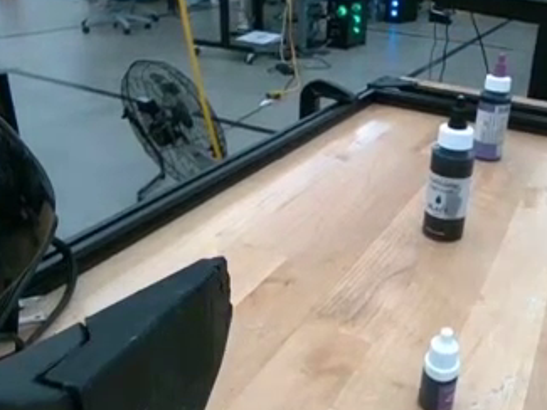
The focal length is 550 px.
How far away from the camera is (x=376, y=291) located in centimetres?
37.9

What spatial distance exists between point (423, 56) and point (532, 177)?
3.402 meters

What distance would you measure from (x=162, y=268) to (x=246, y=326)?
9.6 centimetres

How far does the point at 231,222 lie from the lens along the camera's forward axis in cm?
46.8

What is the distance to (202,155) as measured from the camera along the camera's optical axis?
2034mm

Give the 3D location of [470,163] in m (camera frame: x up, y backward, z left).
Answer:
(0.032, -0.411, -0.155)

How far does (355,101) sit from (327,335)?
0.455 m

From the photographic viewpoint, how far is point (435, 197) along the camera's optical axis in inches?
16.85

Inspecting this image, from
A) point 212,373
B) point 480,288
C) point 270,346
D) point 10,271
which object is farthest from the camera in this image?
point 480,288

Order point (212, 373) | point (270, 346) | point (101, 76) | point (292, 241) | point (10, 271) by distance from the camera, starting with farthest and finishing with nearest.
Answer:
point (101, 76) → point (292, 241) → point (270, 346) → point (10, 271) → point (212, 373)

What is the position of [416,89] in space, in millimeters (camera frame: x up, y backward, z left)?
(170, -774, -210)

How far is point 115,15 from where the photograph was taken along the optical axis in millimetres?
4545

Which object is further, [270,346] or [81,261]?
[81,261]

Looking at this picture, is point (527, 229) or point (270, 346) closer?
point (270, 346)

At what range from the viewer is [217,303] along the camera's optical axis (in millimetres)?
102

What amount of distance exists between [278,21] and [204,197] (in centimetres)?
418.9

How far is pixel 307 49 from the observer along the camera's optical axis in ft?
13.011

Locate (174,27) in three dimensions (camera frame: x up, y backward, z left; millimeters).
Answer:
(1456, -4577, 795)

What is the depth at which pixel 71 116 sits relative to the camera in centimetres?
288.6

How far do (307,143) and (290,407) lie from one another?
38.3 centimetres

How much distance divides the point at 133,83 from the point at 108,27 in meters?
2.690

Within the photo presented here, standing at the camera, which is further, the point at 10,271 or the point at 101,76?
the point at 101,76

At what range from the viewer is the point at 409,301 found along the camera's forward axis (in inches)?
14.50
